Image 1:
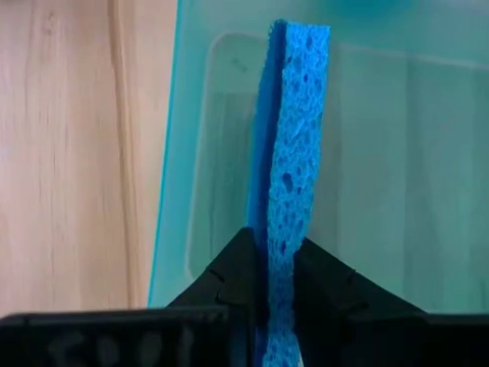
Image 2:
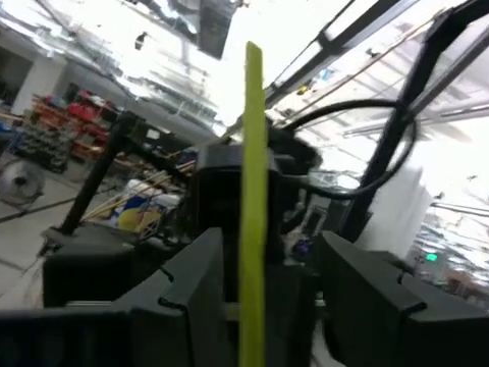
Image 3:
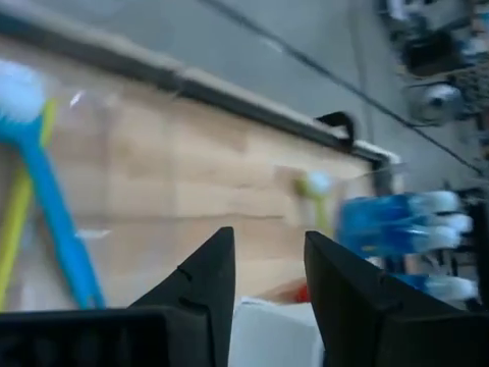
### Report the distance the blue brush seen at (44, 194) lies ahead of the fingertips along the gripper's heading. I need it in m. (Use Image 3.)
0.131

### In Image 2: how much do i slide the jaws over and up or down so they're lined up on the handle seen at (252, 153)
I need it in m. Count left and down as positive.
+0.008, -0.029

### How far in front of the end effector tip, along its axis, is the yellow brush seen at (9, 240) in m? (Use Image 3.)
0.102

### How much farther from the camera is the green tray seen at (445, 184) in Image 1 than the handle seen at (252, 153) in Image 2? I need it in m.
0.113

